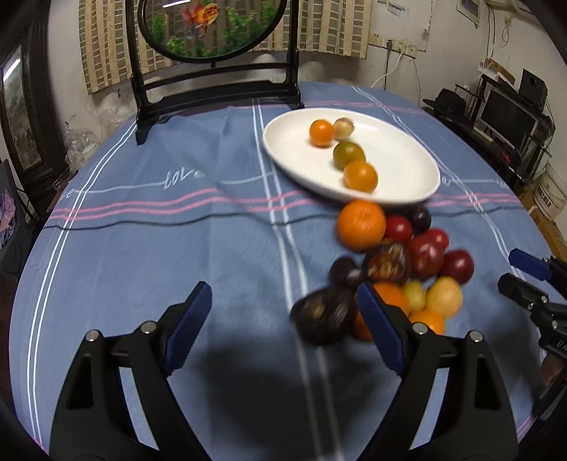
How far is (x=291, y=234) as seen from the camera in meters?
0.208

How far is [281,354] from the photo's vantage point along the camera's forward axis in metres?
0.133

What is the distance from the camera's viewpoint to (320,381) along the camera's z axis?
4.69 inches

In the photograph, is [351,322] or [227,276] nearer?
[351,322]

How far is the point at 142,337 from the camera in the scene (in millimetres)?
61

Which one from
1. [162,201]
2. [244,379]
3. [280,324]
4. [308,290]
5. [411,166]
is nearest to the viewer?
[244,379]

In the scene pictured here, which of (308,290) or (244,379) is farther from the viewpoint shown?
(308,290)

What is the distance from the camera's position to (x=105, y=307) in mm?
141

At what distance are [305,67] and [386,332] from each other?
1.170 metres

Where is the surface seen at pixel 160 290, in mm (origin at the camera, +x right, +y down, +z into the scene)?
(-105, 56, 159)

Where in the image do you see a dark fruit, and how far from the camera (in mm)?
(324,319), 126 mm

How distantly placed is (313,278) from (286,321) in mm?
44

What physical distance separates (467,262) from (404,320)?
0.138 metres

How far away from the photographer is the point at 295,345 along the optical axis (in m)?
0.137

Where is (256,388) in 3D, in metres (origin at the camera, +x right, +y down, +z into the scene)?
(-0.018, 0.109, 0.116)

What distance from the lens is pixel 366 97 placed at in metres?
0.479

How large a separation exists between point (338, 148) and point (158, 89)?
107.6 centimetres

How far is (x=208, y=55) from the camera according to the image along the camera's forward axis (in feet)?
1.055
